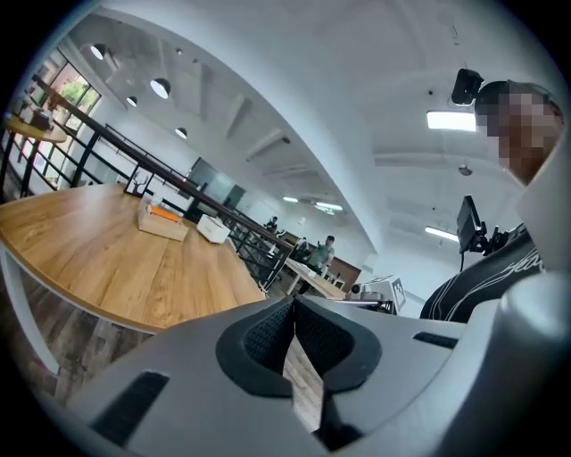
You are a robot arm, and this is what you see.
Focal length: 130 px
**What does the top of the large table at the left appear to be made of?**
It appears to be made of wood or a wood-effect material.

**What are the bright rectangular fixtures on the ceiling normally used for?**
They are normally used to illuminate the room.

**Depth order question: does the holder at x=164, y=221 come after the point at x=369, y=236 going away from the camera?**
No

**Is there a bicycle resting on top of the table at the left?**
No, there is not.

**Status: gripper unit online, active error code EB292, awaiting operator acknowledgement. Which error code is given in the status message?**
EB292

